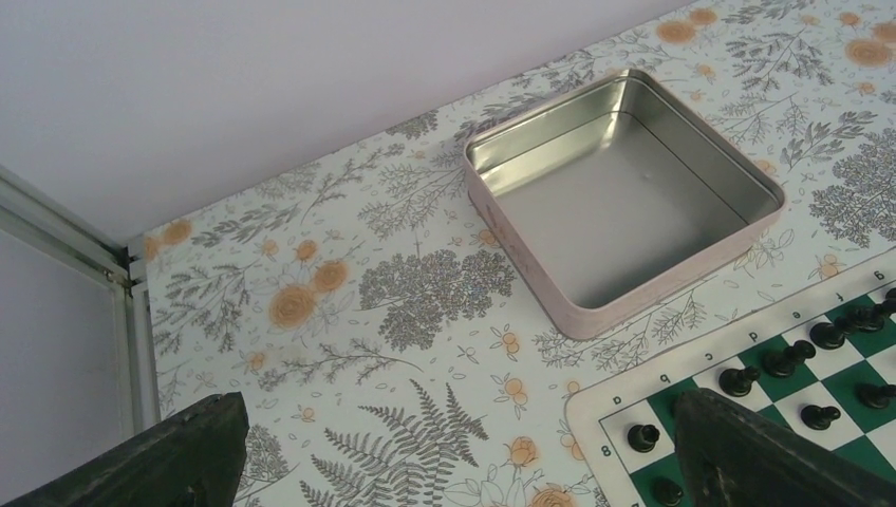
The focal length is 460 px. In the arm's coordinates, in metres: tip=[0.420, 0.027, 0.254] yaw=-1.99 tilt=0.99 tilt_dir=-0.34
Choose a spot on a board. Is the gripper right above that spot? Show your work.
Board: at (630, 400)
Spot straight below the gripper: (502, 494)
Error right in the image ≈ 0.092 m
Error up in the image ≈ 0.056 m
Image right, in the arm's axes = (cos(yaw), sin(yaw)) = (cos(-1.99), sin(-1.99)) = (-0.407, -0.913)
Image up, in the arm's axes = (-sin(yaw), cos(yaw)) = (0.913, -0.407)
Move = error right × image right + error up × image up = 0.092 × (-0.407, -0.913) + 0.056 × (0.913, -0.407) = (0.014, -0.107) m
Goal = tip + move = (0.420, 0.027) + (0.014, -0.107) = (0.434, -0.080) m
Length of the move = √(0.014² + (-0.107)²) = 0.108 m
Lined up (within 0.02 m)? 0.108 ≥ 0.02, so no
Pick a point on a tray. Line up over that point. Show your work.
Tray: at (623, 201)
Spot straight below the gripper: (502, 494)
Error right in the image ≈ 0.120 m
Error up in the image ≈ 0.227 m
Image right, in the arm's axes = (cos(yaw), sin(yaw)) = (cos(-1.99), sin(-1.99)) = (-0.407, -0.913)
Image up, in the arm's axes = (-sin(yaw), cos(yaw)) = (0.913, -0.407)
Move = error right × image right + error up × image up = 0.120 × (-0.407, -0.913) + 0.227 × (0.913, -0.407) = (0.158, -0.202) m
Goal = tip + move = (0.420, 0.027) + (0.158, -0.202) = (0.578, -0.175) m
Length of the move = √(0.158² + (-0.202)²) = 0.256 m
Lined up before the move (within 0.02 m)? 0.256 ≥ 0.02, so no
